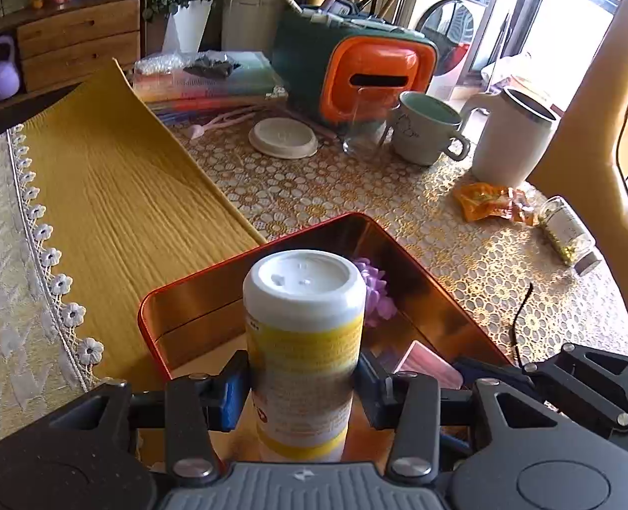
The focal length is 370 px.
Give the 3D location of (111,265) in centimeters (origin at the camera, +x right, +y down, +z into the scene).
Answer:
(-16.8, 0.7, 27.8)

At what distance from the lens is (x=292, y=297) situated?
0.106 m

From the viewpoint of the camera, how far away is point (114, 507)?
0.043 m

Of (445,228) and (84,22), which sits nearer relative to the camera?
(445,228)

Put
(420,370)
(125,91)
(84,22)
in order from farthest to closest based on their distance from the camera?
(84,22) → (125,91) → (420,370)

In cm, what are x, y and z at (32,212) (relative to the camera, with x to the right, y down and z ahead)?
(-27.9, -4.5, 29.2)

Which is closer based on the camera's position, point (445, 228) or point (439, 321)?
point (439, 321)

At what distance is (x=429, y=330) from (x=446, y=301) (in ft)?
0.112

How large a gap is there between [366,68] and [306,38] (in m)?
0.085

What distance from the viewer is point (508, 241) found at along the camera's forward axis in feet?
1.341

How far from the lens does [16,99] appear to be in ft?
3.317

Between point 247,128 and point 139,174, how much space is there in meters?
0.158

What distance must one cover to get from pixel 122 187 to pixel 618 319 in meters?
0.617

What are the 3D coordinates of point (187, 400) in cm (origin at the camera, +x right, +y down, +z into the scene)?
(-3.0, 3.5, 8.1)

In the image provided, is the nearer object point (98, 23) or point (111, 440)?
point (111, 440)

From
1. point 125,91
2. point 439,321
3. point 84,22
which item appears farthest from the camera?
point 84,22

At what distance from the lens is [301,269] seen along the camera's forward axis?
0.118m

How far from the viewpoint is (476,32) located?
70.51 inches

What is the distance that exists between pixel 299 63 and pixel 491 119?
0.261m

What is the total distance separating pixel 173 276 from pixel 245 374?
0.617 feet

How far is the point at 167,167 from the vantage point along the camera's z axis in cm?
36.7

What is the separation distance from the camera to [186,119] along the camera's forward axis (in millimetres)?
433

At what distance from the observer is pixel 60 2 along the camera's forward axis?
95.8 cm
